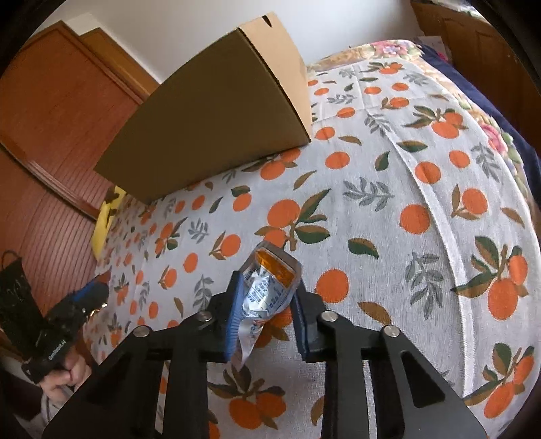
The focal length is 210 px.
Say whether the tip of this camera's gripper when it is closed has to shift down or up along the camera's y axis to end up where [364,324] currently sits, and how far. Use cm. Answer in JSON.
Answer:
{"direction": "down", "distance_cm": 1.8}

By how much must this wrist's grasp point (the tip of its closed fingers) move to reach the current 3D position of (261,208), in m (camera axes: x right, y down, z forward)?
(-0.004, -0.049, 0.046)

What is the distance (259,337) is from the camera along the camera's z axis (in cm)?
12.1

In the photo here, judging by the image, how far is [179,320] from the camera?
0.163 m

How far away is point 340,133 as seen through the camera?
6.70 inches

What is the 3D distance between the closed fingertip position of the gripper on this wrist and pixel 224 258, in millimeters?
55

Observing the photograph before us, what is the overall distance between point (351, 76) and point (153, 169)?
293 mm

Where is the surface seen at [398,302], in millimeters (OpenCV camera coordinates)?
(72, 43, 89)

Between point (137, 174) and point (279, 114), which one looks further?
point (137, 174)

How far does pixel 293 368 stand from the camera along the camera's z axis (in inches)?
3.94

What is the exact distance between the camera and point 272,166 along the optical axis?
195 millimetres

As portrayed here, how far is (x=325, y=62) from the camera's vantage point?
81.3cm

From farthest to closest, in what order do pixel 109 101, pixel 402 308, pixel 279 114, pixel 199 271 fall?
pixel 109 101 > pixel 199 271 > pixel 279 114 > pixel 402 308

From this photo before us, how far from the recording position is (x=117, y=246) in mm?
331

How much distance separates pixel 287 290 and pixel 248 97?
0.473 ft

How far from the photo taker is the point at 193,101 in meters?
0.148

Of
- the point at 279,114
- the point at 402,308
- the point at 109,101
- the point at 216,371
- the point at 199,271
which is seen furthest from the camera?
the point at 109,101

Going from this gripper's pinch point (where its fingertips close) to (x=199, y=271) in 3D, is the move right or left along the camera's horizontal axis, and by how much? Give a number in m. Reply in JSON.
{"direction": "left", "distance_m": 0.060}

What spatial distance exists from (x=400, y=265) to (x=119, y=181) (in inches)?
14.30

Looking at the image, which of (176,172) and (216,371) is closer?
(216,371)

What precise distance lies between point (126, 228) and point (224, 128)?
0.305 meters

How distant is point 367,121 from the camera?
159mm

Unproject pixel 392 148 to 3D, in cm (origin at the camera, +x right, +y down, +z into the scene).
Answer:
(10.0, -5.9, 13.4)

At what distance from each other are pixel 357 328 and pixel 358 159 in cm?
12.4

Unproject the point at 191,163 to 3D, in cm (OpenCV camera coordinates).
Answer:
(-8.5, -7.0, 22.4)

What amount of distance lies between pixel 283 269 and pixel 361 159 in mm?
105

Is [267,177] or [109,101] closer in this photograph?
[267,177]
